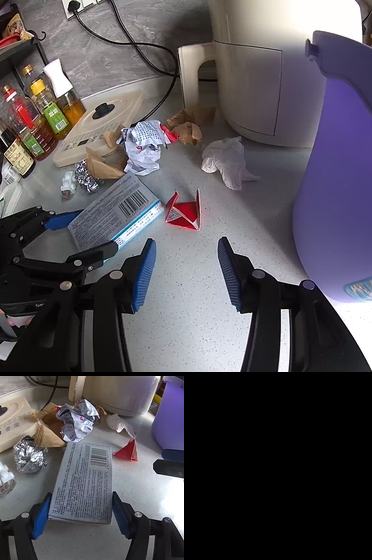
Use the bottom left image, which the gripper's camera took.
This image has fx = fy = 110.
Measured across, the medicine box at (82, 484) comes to 2.5 inches.
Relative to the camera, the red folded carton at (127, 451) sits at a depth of 6.2 inches.
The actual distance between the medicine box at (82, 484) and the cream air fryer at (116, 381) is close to 8.9 inches.
